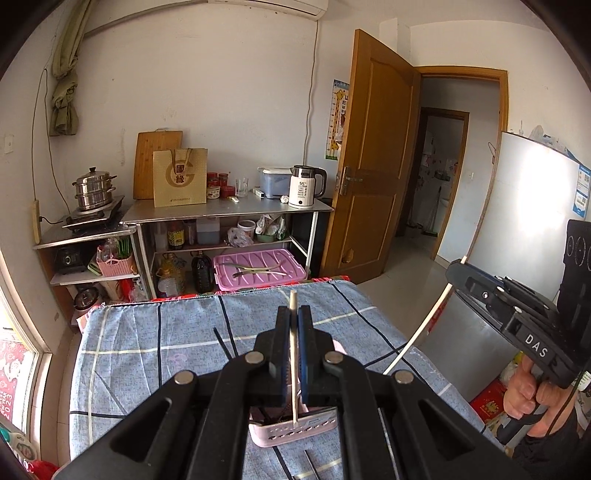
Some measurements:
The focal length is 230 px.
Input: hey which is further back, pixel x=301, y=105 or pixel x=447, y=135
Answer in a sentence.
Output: For pixel x=301, y=105 versus pixel x=447, y=135, the deeper object is pixel x=447, y=135.
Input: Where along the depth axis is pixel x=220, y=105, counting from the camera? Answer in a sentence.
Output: Measured from the camera, pixel x=220, y=105 is 1.21 meters away.
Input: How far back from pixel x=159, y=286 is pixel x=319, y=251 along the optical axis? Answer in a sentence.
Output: Pixel x=319, y=251 is farther from the camera than pixel x=159, y=286 by 0.29 meters.
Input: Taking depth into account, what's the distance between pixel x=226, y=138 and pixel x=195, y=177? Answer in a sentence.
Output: In the real scene, pixel x=226, y=138 and pixel x=195, y=177 are separated by 0.41 meters, point to point.
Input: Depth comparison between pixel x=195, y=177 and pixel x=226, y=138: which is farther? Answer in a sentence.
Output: Of pixel x=195, y=177 and pixel x=226, y=138, the more remote from the camera is pixel x=226, y=138.
